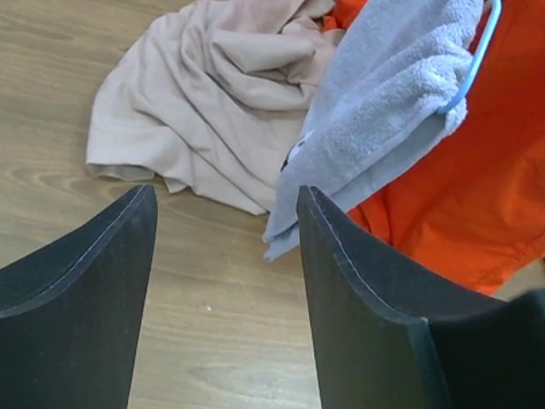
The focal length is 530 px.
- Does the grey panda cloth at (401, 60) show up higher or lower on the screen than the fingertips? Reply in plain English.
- The grey panda cloth at (401, 60) is higher in the 2D image.
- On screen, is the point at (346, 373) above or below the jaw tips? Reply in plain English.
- In the camera image, the point at (346, 373) is below the jaw tips.
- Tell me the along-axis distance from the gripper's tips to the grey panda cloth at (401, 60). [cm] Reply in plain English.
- The remaining forward travel before the fingers are even with the grey panda cloth at (401, 60) is 13.5 cm.
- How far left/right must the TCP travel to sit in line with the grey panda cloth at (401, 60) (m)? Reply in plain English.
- The sideways correction needed to align the end effector with the grey panda cloth at (401, 60) is 0.091 m right.
